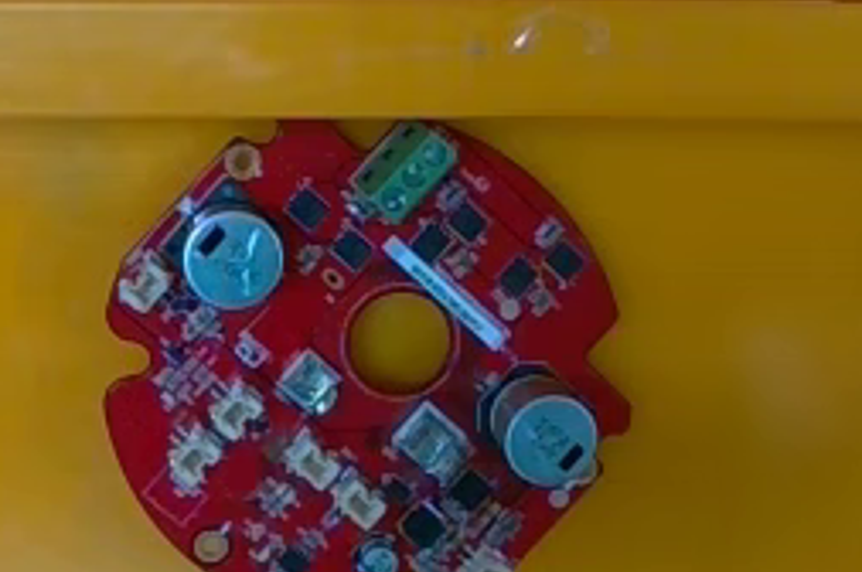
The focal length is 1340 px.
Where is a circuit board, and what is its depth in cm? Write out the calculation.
Location: (253, 430)
Opposite edges: (195, 564), (524, 173)
Span in pixels = sqrt((524 - 195)^2 + (564 - 173)^2) = 511 px
True span ≈ 9.2 cm
Distance from the camera = focal length * true span / span in pixels = 1340 * 9.2 / 511 = 24.1 cm
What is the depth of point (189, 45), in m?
0.166
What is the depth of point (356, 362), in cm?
24.4
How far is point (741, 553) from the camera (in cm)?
26.5
